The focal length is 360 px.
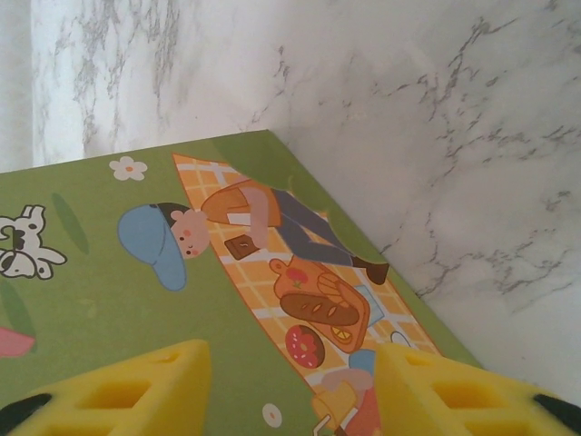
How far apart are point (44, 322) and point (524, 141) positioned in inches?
5.83

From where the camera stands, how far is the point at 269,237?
13.9 centimetres

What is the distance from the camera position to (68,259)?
0.10m

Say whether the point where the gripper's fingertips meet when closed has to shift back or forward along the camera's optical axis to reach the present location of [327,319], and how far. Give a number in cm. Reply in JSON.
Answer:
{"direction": "forward", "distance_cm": 3.4}

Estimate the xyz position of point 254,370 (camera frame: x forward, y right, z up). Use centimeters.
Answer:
(10.3, -1.0, -4.3)

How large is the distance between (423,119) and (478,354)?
9.9cm

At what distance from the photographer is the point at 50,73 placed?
0.43 m

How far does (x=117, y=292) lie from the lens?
0.10 metres

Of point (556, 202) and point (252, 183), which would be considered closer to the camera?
point (556, 202)

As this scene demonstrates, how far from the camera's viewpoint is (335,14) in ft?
0.50

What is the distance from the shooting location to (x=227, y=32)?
0.20 metres

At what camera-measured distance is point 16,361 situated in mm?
79

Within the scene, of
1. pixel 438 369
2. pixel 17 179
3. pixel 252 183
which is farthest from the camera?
pixel 252 183

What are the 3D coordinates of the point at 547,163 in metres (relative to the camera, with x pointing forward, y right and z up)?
(0.114, 0.083, 0.019)

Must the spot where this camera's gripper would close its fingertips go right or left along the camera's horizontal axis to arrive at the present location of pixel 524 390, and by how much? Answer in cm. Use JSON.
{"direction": "right", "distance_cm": 4.2}

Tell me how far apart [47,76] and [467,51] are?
19.64 inches

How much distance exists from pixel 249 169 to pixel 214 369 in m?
0.09

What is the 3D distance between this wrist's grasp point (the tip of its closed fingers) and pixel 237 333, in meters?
0.02

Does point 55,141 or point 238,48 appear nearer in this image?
point 238,48

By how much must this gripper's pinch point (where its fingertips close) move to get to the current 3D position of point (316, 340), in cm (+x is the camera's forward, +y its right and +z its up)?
(2.6, 0.8, -0.4)

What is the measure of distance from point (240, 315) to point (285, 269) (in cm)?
2.7

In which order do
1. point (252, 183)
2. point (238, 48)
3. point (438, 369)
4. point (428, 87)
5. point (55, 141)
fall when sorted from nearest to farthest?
point (438, 369), point (428, 87), point (252, 183), point (238, 48), point (55, 141)

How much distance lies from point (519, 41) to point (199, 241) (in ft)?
0.40

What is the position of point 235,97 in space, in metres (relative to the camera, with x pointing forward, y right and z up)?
(0.210, -0.032, 0.072)

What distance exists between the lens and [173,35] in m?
0.24

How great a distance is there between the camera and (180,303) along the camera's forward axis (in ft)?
0.34
